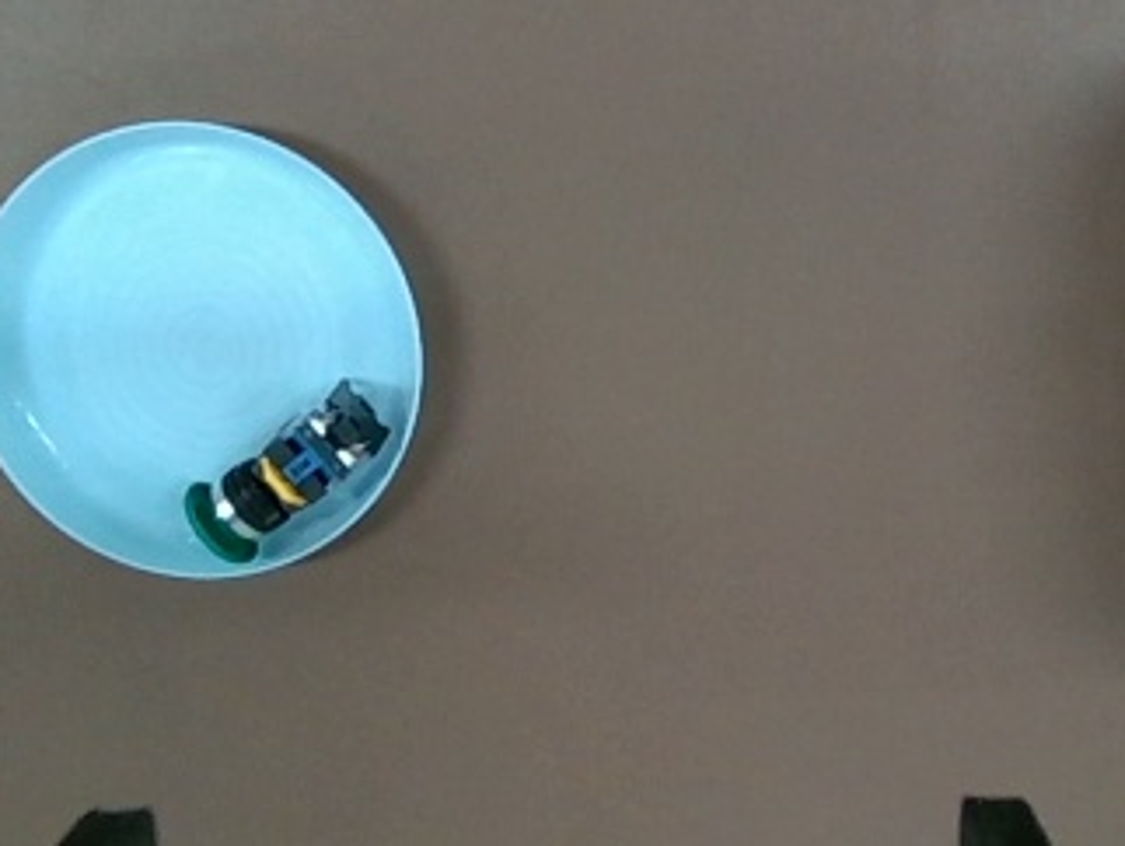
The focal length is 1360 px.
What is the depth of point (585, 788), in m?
0.582
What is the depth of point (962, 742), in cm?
57.3
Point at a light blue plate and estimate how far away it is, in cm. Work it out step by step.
Position in the image: (179, 284)
Edge pixels: (192, 124), (192, 578)
Span in pixels = 578 - 124 = 454 px
Actual span ~ 18.3 cm
Depth = focal length * actual span / span in pixels = 1360 * 18.3 / 454 = 54.8 cm
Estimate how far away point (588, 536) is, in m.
0.562
